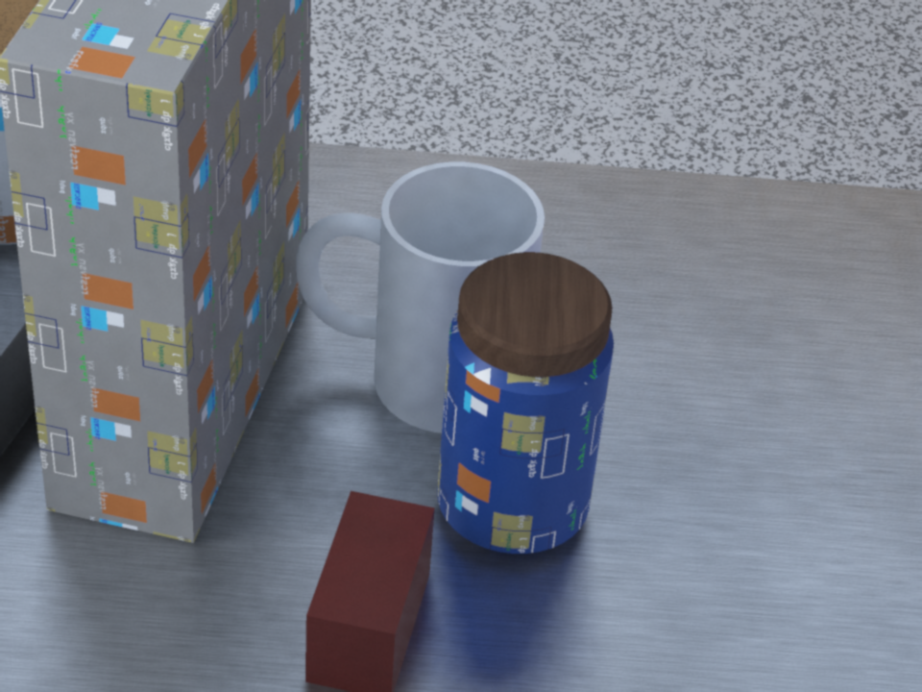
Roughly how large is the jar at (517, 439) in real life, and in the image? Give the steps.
Physical size ≈ 12.4 cm
Endpoints: (501, 551), (544, 253)
Apparent size = √((544 − 501)² + (551 − 253)²) = 301 px
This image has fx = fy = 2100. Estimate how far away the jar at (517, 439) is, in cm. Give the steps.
Distance = focal length × physical size ÷ apparent size = 2100 × 12.4 ÷ 301 = 86.5 cm
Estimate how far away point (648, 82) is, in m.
2.125
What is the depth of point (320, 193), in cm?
101.5
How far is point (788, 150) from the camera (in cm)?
205.6
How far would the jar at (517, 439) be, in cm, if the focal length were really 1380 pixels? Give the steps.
Distance = focal length × physical size ÷ apparent size = 1380 × 12.4 ÷ 301 = 56.9 cm
